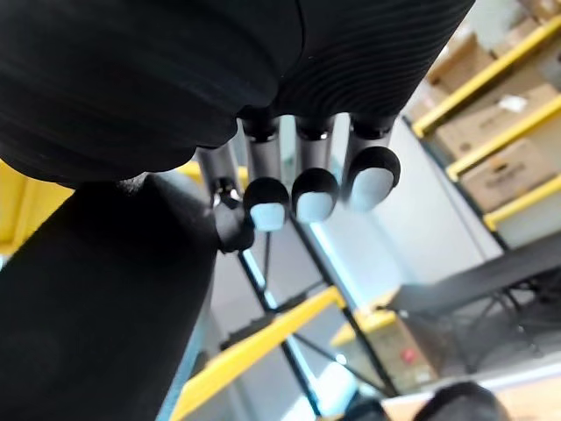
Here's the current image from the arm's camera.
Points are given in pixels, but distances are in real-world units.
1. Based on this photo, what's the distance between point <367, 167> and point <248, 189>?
4.9 cm
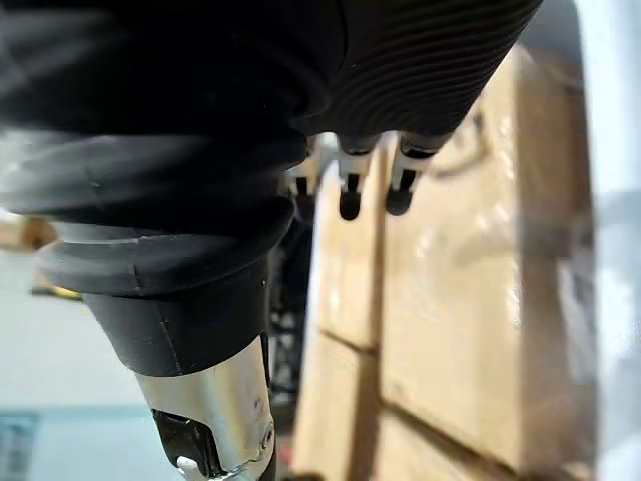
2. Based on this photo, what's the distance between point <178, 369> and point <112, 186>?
4.9 cm
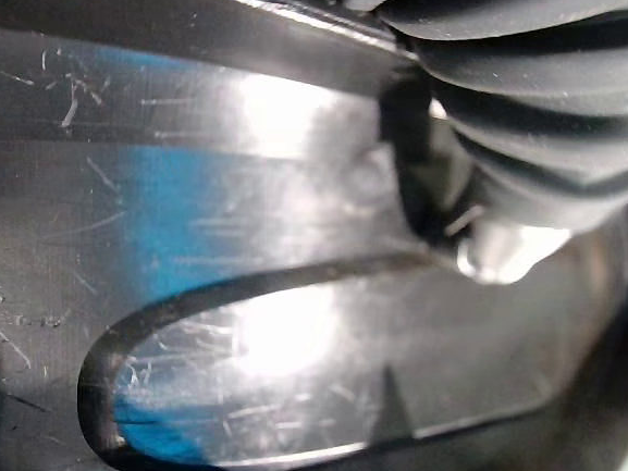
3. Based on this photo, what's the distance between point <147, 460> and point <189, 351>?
3.3 cm
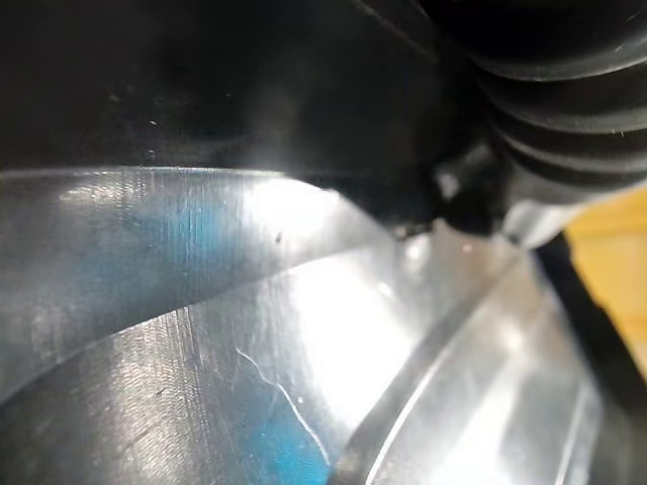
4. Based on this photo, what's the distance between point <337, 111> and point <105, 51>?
5.3 cm
